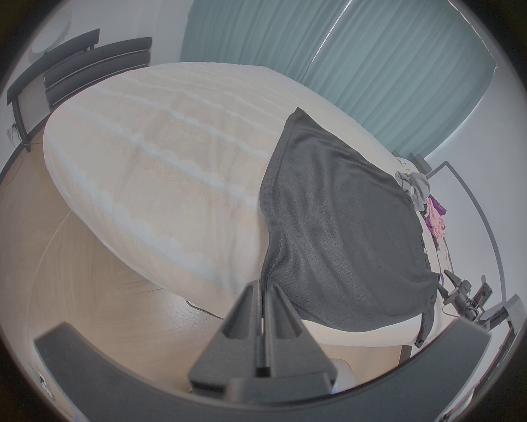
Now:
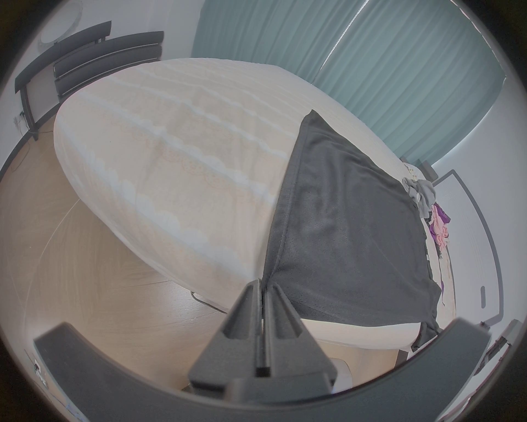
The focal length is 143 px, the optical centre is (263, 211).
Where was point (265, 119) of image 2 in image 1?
[247, 119]
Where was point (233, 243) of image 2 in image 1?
[207, 250]
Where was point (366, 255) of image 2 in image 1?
[357, 254]
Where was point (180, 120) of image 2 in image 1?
[158, 126]
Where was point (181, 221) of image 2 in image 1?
[155, 229]
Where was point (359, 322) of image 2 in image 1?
[352, 326]
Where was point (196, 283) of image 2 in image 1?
[177, 291]
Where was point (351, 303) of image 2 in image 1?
[341, 306]
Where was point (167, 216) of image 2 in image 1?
[141, 224]
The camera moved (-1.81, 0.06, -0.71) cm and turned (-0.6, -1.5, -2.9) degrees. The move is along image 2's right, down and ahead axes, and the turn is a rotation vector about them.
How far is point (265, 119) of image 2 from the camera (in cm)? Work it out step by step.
Same point in image 1: (247, 119)
Lens distortion: too large to triangulate
Depth ≈ 23.3 cm
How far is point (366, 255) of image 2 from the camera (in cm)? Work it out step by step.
Same point in image 1: (357, 254)
Lens distortion: too large to triangulate
Depth ≈ 16.5 cm
